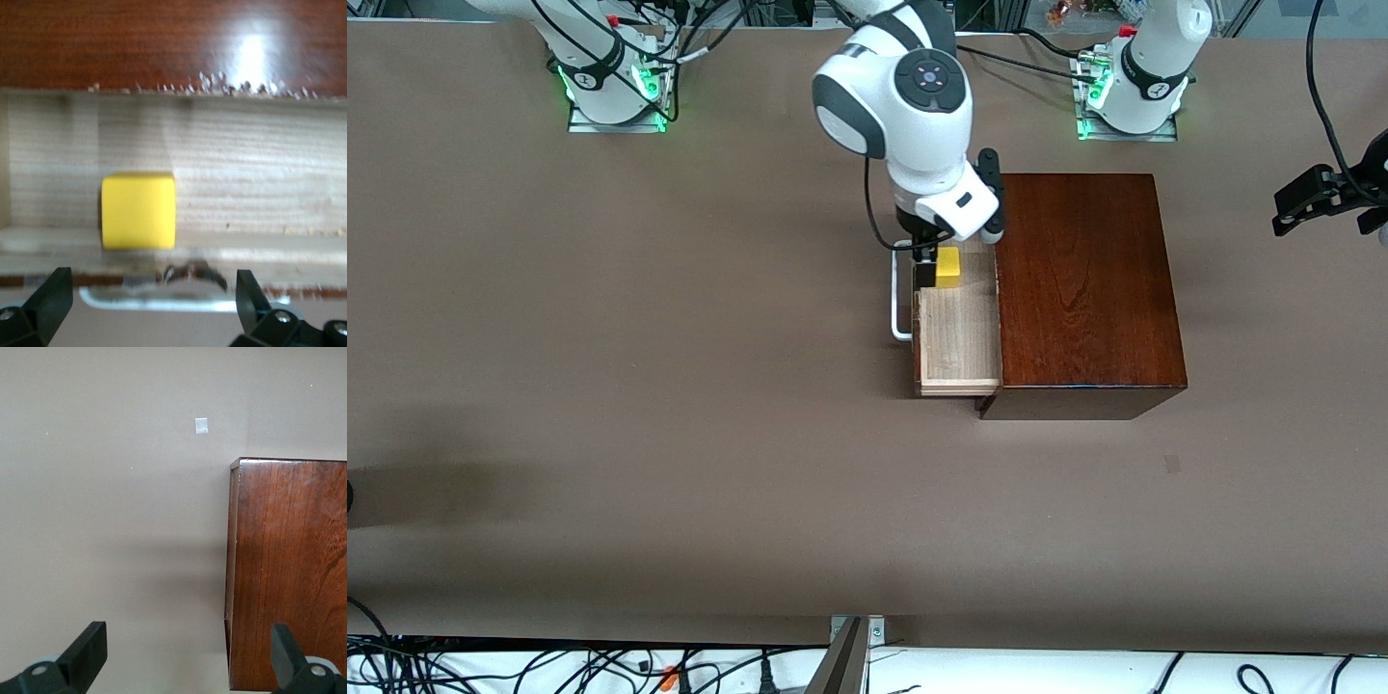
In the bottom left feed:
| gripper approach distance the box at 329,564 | 8.7 in. |
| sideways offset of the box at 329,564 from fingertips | 7.0 in to the right. |
